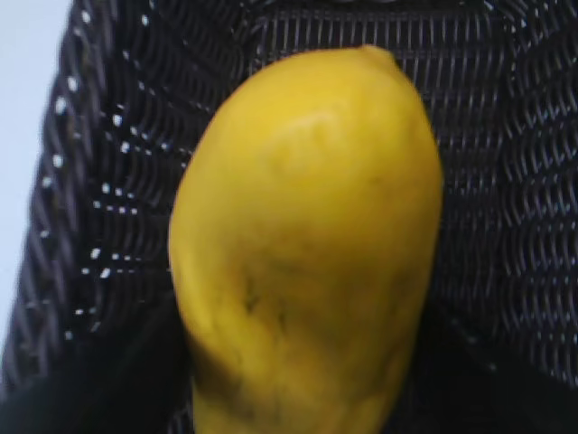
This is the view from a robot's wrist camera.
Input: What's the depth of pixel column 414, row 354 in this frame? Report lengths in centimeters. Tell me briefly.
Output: From where the picture was taken, pixel column 414, row 354 is about 11.3 centimeters away.
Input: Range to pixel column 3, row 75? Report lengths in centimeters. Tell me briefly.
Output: Pixel column 3, row 75 appears at a camera distance of 27.8 centimeters.
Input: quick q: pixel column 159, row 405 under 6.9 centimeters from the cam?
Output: Nope.
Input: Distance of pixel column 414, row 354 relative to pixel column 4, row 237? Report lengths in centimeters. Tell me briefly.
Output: The 3D distance between pixel column 4, row 237 and pixel column 414, row 354 comes to 24.4 centimeters.
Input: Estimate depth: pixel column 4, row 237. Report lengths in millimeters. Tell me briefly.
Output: Looking through the camera, pixel column 4, row 237 is about 257 millimeters away.
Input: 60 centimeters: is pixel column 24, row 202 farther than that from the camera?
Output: Nope.
